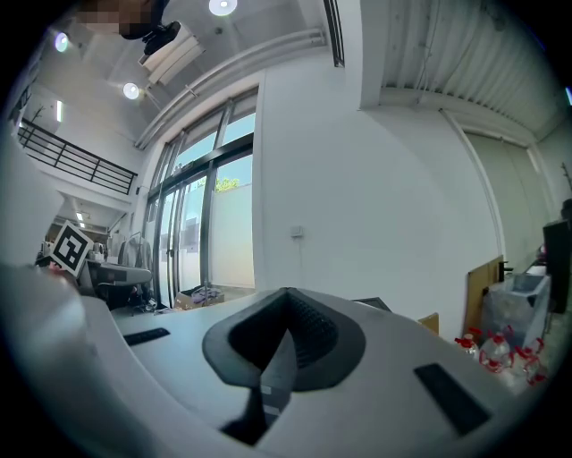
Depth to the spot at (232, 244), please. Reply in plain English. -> The spot at (232, 244) sits about 4.8 feet away.
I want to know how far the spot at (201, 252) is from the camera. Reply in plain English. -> 5.2 feet.
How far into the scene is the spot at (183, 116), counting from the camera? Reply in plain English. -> Maybe 7.8 feet.
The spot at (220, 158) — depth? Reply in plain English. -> It's 5.7 feet away.
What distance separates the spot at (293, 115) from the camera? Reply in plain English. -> 3.9 feet or so.
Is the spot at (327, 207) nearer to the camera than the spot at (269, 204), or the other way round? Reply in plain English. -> Should be the spot at (327, 207).
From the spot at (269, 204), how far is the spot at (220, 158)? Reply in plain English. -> The distance is about 4.4 feet.
